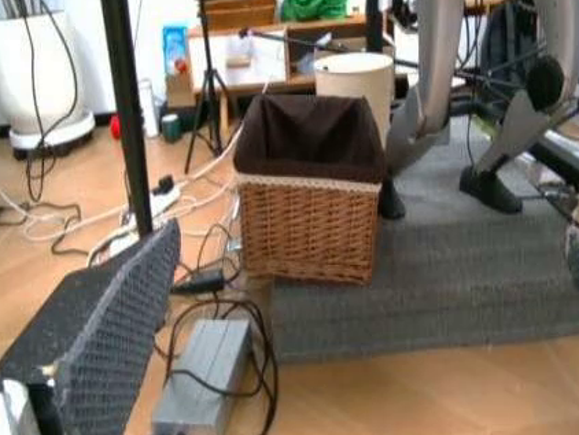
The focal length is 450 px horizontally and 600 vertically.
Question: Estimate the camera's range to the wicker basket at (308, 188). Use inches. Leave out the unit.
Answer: 36.3

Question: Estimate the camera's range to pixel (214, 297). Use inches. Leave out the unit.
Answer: 48.7

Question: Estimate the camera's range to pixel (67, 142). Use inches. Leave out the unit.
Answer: 92.7

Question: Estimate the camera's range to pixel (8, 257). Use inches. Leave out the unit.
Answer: 60.7

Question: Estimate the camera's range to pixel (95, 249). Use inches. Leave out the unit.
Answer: 59.4

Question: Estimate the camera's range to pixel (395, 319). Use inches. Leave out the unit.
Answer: 37.7

